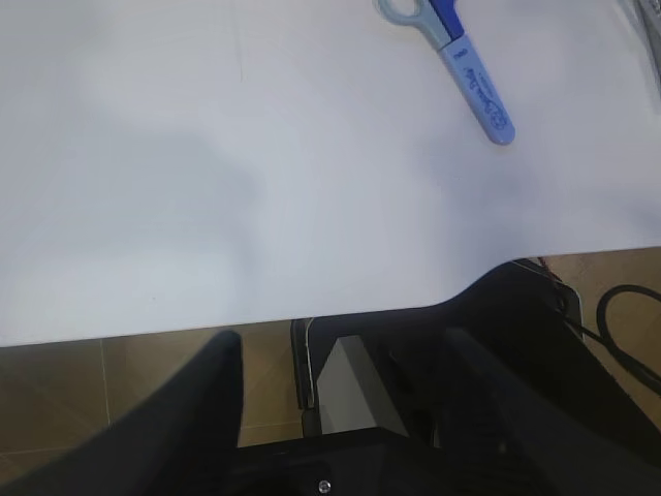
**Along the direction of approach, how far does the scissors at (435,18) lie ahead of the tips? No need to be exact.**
22 cm

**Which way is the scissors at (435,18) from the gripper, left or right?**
Right

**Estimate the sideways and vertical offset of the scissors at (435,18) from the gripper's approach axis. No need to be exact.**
6 cm to the right, 8 cm up

